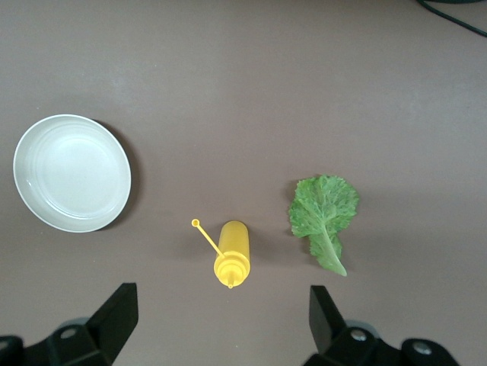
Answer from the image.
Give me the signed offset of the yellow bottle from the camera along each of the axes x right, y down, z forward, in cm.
(-1.7, 10.0, 37.8)

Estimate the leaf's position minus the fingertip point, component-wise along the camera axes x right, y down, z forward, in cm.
(14.2, -2.5, 32.8)

